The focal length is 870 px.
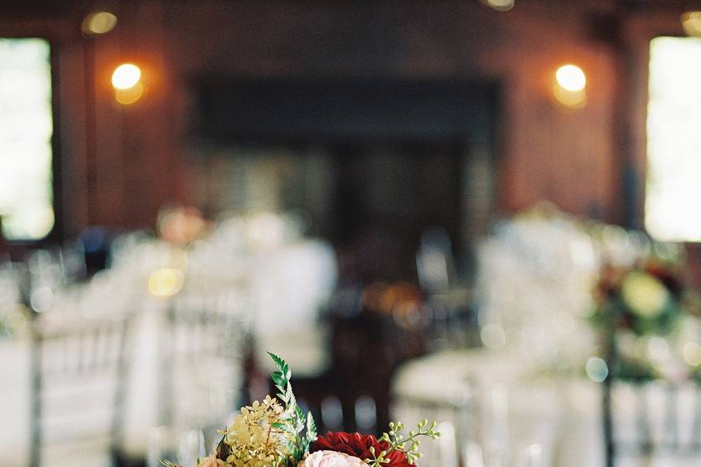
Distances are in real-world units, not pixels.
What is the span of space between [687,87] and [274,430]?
9.56 meters

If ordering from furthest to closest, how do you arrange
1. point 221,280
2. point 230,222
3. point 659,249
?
point 230,222 → point 659,249 → point 221,280

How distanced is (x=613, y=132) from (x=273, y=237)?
14.1ft

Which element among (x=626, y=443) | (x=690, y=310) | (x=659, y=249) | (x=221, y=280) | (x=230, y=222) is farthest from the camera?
(x=230, y=222)

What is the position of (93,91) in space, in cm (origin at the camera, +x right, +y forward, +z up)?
(-288, 978, 160)

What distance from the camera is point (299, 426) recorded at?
1140 millimetres

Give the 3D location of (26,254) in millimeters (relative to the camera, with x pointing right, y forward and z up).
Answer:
(-3464, 9341, -228)

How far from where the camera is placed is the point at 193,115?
9.87 meters

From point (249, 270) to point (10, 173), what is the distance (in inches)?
187

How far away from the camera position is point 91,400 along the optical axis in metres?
3.14

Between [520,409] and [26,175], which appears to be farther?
[26,175]

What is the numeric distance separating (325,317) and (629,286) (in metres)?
5.27

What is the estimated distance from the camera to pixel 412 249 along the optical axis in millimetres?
10210

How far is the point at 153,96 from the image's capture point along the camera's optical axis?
32.2 ft

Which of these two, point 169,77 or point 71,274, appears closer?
point 71,274

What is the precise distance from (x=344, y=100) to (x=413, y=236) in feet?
5.82

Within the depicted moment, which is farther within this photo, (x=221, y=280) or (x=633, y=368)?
(x=221, y=280)

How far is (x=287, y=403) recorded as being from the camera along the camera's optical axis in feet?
3.73

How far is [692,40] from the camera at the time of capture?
9.65m

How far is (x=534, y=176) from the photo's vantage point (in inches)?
388

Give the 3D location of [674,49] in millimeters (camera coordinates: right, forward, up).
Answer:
(3598, 9663, 2044)

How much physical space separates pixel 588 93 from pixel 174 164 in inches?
188

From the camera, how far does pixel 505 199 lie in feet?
32.5
